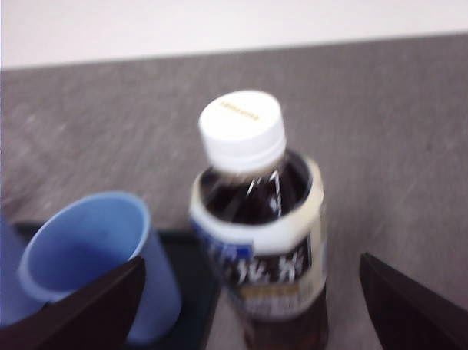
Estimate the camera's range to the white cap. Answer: 4.9 inches
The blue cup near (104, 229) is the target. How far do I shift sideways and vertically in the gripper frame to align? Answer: 4.5 inches left; 2.3 inches down
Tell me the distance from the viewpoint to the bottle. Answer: 5.2 inches
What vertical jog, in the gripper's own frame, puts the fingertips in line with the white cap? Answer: 1.9 inches up
